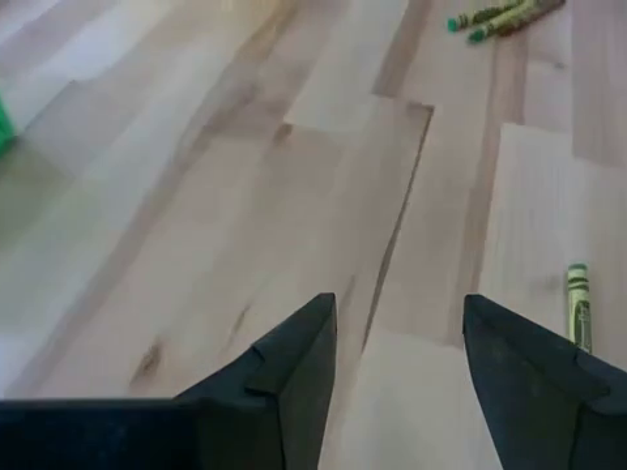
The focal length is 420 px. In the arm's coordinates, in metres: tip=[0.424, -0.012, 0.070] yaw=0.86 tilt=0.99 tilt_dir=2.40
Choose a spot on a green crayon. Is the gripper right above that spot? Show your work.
Green crayon: pixel (576, 307)
Where the gripper would land: (378, 398)
Gap right in the image ≈ 0.089 m
Gap up in the image ≈ 0.038 m
Image right, in the arm's axes = (cos(yaw), sin(yaw)) = (cos(0.86), sin(0.86)) = (0.652, 0.758)
Image up, in the arm's axes = (-sin(yaw), cos(yaw)) = (-0.758, 0.652)
Move = gap right * image right + gap up * image up = 0.089 * (0.652, 0.758) + 0.038 * (-0.758, 0.652) = (0.029, 0.092) m
Target = tip + move = (0.424, -0.012) + (0.029, 0.092) = (0.453, 0.080) m
Length of the move = sqrt(0.029^2 + 0.092^2) = 0.096 m
Lined up (within 0.02 m)? 0.096 >= 0.02, so no
